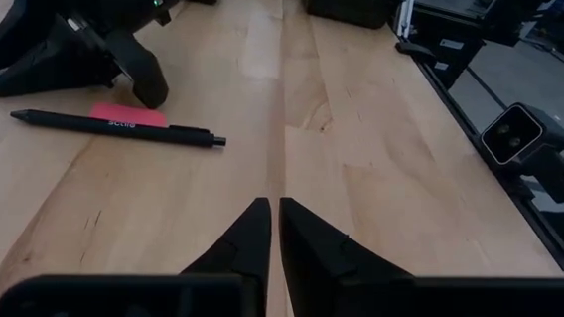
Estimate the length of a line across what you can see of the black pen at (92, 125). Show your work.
Physical span: about 14.6 cm
Edge pixels: (12, 116), (226, 140)
Span in the image = sqrt((226 - 12)^2 + (140 - 116)^2) = 215 px
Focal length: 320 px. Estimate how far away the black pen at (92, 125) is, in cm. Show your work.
Depth = focal length * physical span / span in the image = 320 * 14.6 / 215 = 21.7 cm
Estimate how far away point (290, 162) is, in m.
0.25
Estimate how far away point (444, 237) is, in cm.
22.4
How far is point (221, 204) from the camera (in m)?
0.20
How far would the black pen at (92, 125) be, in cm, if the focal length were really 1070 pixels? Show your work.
Depth = focal length * physical span / span in the image = 1070 * 14.6 / 215 = 72.7 cm
